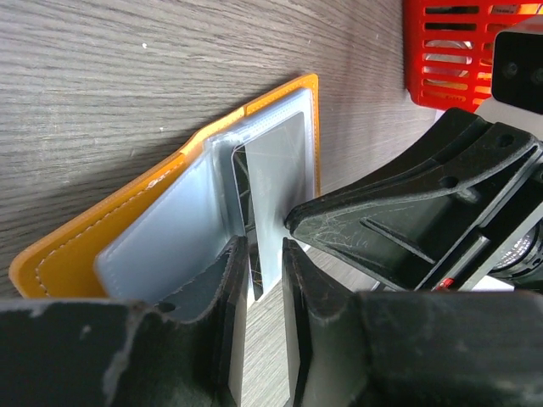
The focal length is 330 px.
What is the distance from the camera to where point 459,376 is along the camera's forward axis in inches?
1.17

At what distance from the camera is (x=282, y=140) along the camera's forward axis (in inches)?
6.31

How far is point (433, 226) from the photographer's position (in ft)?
0.593

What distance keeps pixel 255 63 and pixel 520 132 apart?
130mm

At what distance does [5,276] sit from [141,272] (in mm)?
39

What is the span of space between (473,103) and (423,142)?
18.3 centimetres

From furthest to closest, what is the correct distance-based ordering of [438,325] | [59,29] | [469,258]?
[469,258]
[59,29]
[438,325]

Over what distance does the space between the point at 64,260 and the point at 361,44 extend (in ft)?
0.755

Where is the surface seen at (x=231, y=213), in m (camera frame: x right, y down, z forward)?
(-0.018, 0.004, 0.149)

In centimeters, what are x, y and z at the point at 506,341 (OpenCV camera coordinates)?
(2.2, 1.3, 3.2)

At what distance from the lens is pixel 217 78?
13.0 centimetres

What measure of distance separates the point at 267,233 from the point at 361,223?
0.048 metres

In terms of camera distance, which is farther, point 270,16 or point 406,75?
point 406,75

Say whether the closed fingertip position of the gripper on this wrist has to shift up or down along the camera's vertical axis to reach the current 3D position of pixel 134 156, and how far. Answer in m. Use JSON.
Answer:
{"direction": "up", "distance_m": 0.034}

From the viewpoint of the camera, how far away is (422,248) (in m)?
0.183

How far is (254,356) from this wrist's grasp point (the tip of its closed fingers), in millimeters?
96

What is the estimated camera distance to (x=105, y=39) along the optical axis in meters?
0.091

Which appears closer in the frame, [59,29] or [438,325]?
[438,325]

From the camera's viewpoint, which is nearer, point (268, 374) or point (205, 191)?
point (205, 191)

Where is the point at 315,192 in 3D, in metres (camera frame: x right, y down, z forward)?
(0.026, -0.008, 0.207)

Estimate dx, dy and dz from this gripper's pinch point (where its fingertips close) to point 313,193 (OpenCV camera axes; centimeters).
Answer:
(2.8, -2.5, 5.3)

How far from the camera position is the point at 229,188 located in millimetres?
143

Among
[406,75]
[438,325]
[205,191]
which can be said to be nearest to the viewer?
[438,325]

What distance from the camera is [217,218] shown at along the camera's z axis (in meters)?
0.144

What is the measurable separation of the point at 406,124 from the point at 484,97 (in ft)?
0.335

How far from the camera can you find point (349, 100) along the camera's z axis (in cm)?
24.3

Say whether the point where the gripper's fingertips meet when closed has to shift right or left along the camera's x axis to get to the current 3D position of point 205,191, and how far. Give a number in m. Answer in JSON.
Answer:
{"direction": "left", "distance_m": 0.023}
